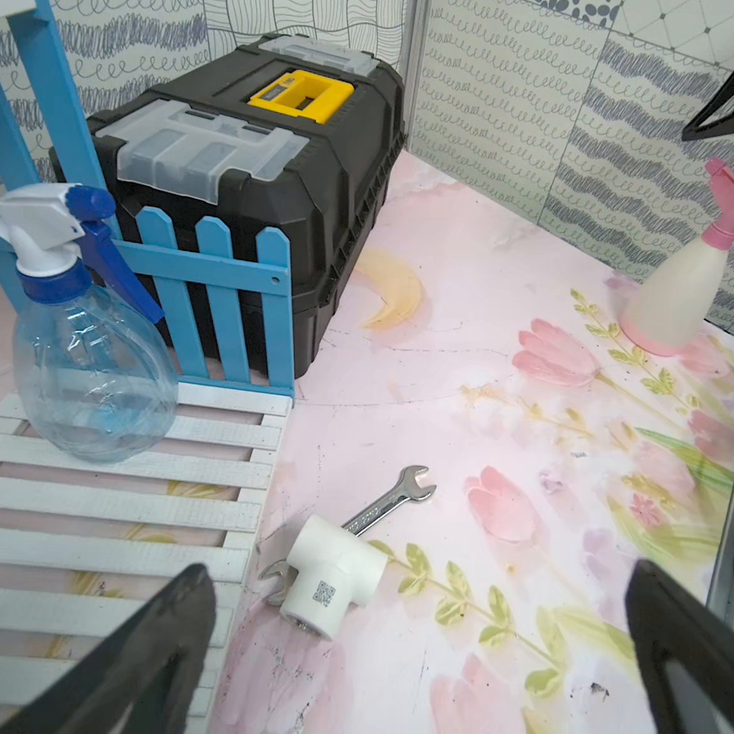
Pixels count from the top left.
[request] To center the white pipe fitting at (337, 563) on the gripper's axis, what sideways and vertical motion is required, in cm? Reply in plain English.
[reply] To center the white pipe fitting at (337, 563) on the tool axis, the gripper moves 5.4 centimeters left and 15.7 centimeters down.
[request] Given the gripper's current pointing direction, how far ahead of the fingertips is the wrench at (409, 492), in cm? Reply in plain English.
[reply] Measured along the approach axis, the fingertips are short of the wrench at (409, 492) by 20.3 centimeters.
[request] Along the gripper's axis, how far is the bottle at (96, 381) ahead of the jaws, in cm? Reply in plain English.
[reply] The approach depth from the fingertips to the bottle at (96, 381) is about 16.7 centimeters.
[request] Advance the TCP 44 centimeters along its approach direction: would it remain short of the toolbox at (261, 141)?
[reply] no
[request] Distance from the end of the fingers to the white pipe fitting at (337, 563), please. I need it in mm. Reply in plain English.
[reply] Measured from the fingertips, the white pipe fitting at (337, 563) is 208 millimeters away.
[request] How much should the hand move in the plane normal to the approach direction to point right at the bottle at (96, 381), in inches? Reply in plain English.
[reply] In the gripper's frame, pointing the fingers straight at the bottle at (96, 381) calls for a shift of 8.0 inches left and 2.1 inches down.
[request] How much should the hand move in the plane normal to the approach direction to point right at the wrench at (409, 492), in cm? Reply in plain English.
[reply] In the end effector's frame, pointing the fingers straight at the wrench at (409, 492) calls for a shift of 0.9 centimeters left and 17.5 centimeters down.
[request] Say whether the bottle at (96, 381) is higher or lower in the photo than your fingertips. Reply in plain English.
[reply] The bottle at (96, 381) is higher in the photo.
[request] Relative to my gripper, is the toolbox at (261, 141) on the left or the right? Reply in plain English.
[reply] To center on the toolbox at (261, 141), the arm must translate left.
